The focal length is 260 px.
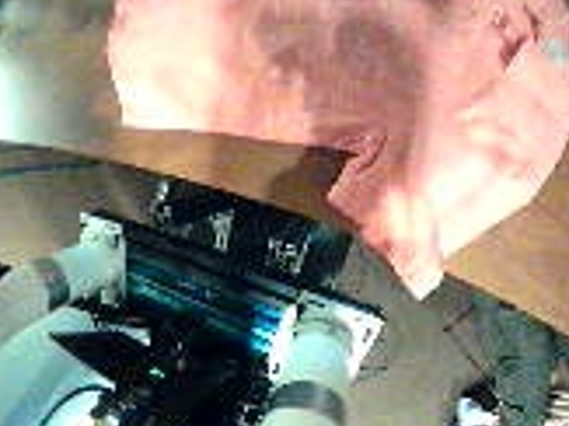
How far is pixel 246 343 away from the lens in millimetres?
420

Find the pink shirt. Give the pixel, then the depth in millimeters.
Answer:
[354,40], 260 millimeters

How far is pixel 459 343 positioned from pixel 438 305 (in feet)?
0.752

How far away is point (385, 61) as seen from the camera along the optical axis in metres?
0.258

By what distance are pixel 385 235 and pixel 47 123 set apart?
1.980 feet

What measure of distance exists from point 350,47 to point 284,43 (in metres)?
0.069

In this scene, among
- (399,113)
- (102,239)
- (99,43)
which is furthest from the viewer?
(102,239)

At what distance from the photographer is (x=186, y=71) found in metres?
0.303

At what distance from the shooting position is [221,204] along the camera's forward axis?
664 mm

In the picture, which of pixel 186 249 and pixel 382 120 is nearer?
pixel 382 120

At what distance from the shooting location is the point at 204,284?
0.420 meters

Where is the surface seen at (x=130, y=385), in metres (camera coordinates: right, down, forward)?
(-0.197, 0.221, 0.255)

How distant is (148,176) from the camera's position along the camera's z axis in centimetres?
124.8

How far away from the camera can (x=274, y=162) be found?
307 millimetres

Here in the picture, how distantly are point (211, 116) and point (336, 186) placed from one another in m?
0.171

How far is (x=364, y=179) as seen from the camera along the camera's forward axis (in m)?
0.279

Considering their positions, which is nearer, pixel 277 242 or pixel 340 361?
pixel 340 361

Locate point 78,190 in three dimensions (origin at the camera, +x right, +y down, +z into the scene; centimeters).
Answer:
(-129.0, -20.5, 138.4)
